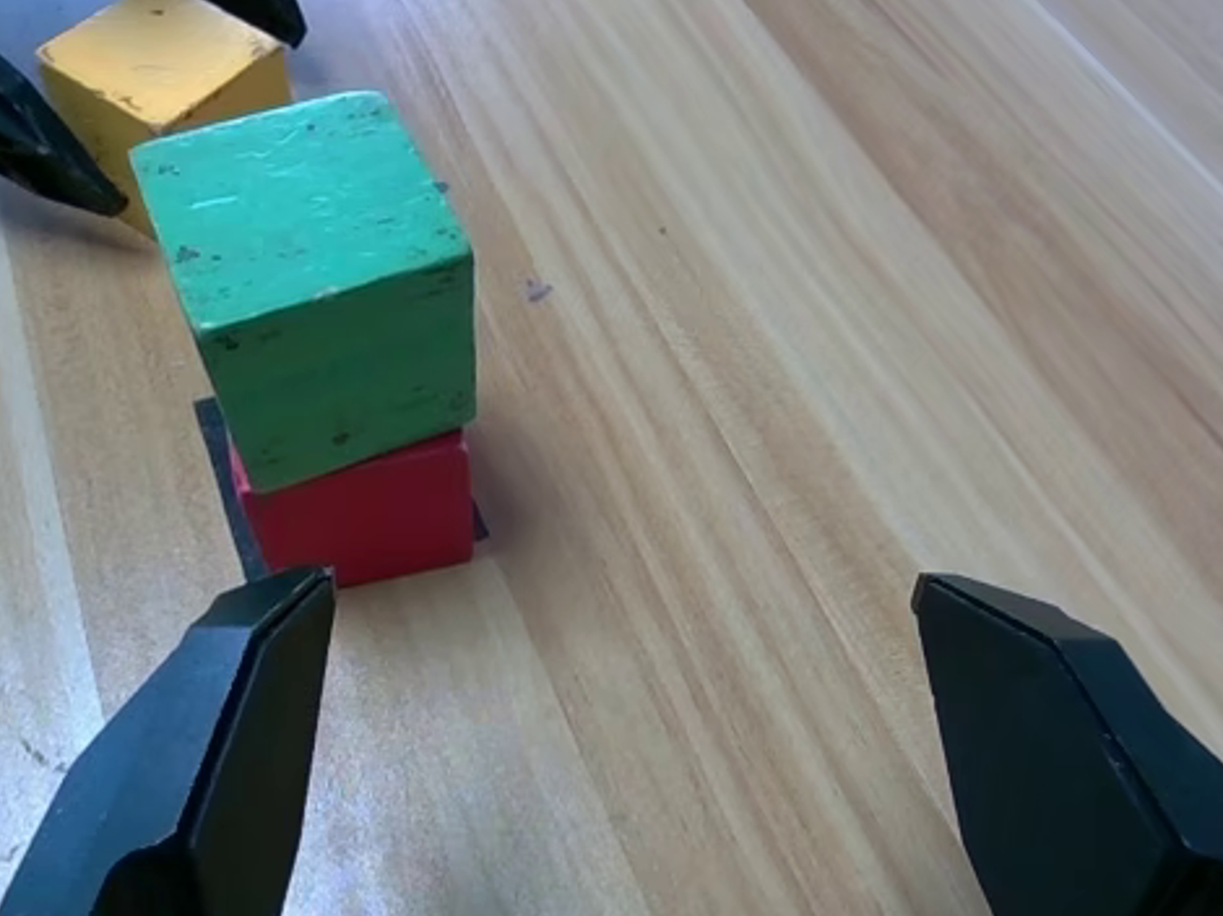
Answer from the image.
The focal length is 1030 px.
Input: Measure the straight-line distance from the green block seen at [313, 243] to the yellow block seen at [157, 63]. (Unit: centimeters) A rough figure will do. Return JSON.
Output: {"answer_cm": 11}
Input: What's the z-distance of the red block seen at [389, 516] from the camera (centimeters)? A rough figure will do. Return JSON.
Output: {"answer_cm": 19}
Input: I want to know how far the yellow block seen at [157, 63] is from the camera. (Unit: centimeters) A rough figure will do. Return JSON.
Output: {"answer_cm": 22}
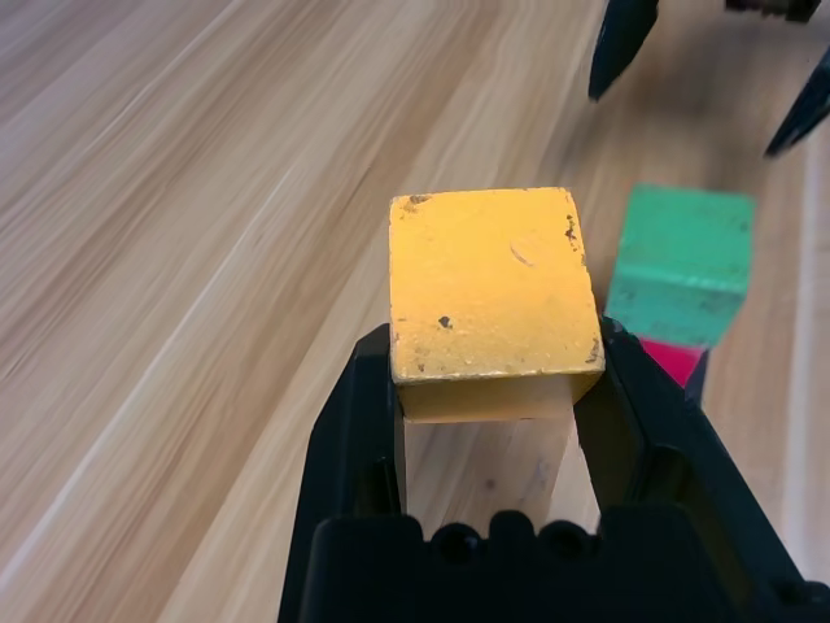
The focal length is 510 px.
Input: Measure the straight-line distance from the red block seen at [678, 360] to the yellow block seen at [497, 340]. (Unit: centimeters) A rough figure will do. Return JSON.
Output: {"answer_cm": 13}
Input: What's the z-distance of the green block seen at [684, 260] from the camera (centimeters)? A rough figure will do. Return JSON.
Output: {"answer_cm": 17}
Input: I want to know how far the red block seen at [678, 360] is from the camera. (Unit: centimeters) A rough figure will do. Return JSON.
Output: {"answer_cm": 19}
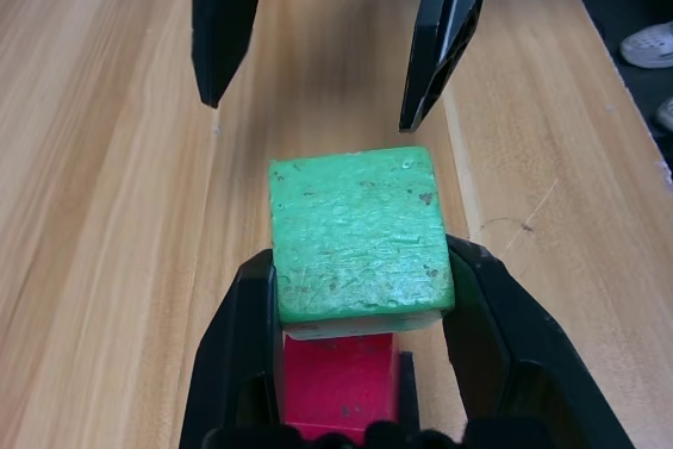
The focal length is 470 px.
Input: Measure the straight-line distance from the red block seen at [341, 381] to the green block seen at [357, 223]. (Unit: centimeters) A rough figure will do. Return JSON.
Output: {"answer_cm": 7}
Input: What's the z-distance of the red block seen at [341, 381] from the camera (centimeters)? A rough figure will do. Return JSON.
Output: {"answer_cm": 16}
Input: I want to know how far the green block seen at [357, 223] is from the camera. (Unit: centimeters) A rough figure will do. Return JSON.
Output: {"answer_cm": 11}
